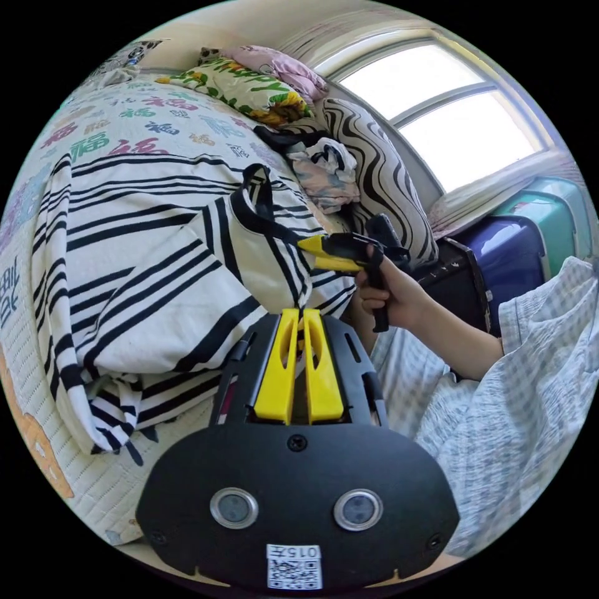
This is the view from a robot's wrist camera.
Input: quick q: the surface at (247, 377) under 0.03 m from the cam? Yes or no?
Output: No
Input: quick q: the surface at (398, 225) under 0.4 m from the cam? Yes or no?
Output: No
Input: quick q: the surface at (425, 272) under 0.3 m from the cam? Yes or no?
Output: No
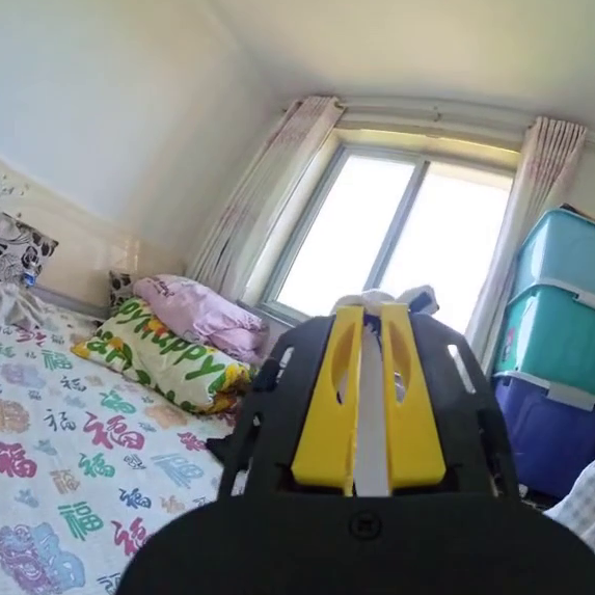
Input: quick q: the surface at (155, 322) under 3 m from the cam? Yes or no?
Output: Yes
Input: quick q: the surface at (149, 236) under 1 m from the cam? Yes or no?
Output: No
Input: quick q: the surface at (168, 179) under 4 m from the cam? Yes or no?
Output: Yes
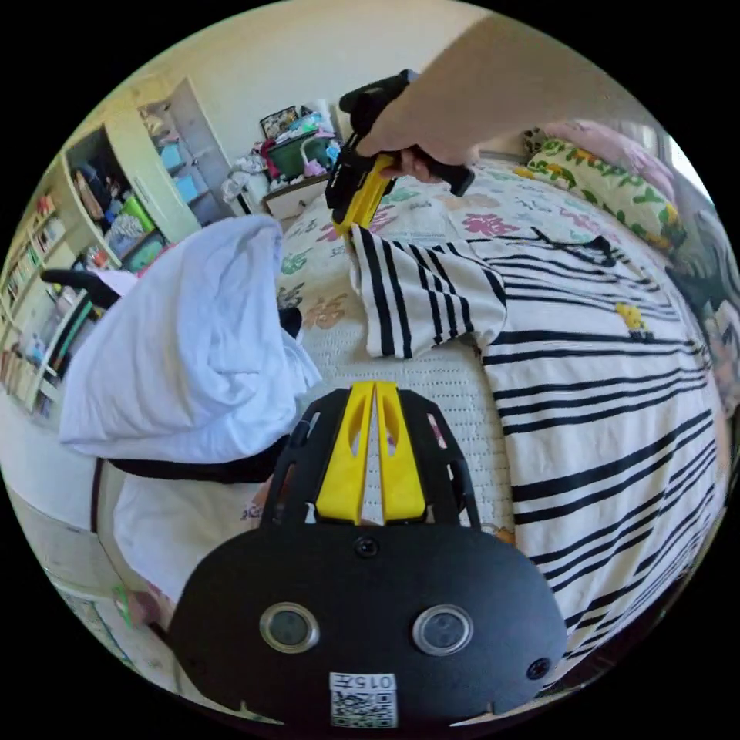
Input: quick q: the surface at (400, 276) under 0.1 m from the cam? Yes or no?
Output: No
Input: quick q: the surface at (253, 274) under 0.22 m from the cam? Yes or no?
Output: Yes
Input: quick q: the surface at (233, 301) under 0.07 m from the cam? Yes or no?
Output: No
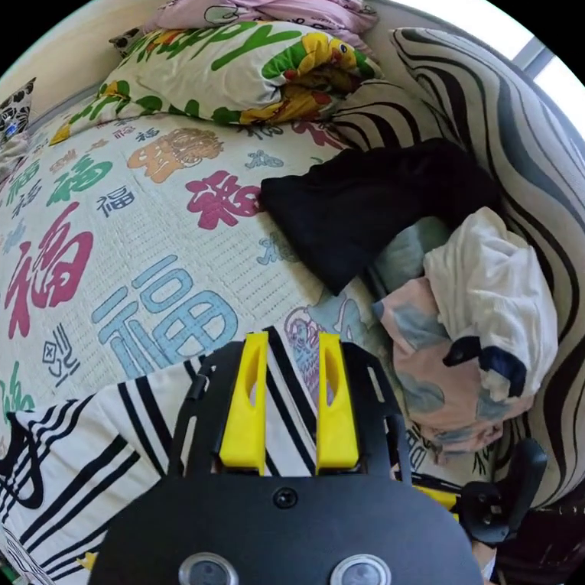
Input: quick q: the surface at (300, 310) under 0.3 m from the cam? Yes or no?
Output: Yes
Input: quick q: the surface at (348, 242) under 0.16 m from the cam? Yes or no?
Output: No
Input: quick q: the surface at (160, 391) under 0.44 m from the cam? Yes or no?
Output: Yes
